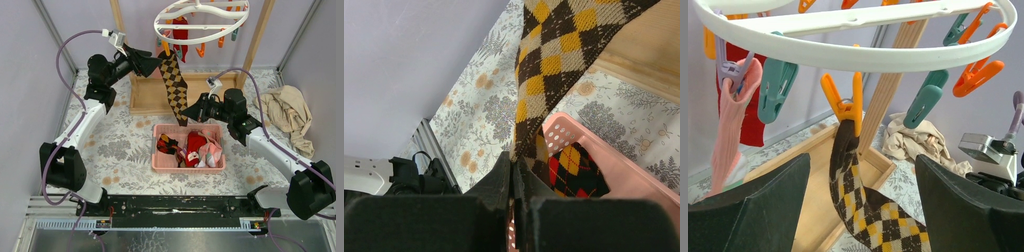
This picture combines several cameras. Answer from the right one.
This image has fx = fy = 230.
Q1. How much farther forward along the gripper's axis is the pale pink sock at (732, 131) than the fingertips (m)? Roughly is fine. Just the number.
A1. 0.07

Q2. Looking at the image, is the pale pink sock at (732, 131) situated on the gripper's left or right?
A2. left

